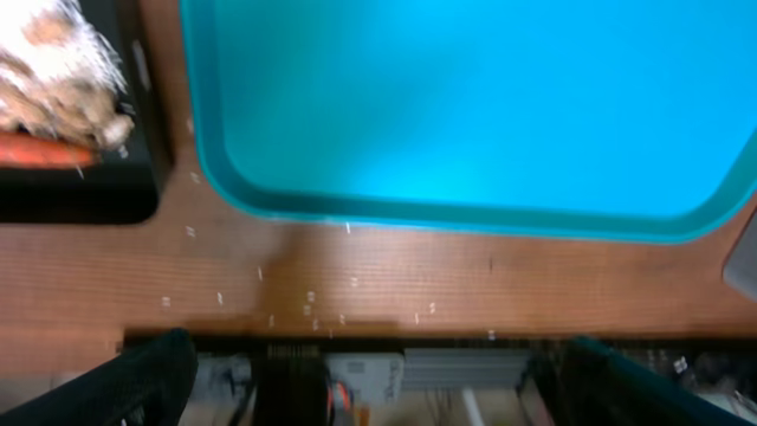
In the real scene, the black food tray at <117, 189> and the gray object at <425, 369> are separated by 12.0 inches, point to point.
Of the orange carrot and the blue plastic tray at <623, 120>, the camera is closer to the orange carrot.
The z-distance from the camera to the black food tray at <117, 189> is 10.4 inches.
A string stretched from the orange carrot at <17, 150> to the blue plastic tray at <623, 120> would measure 15.5 inches.
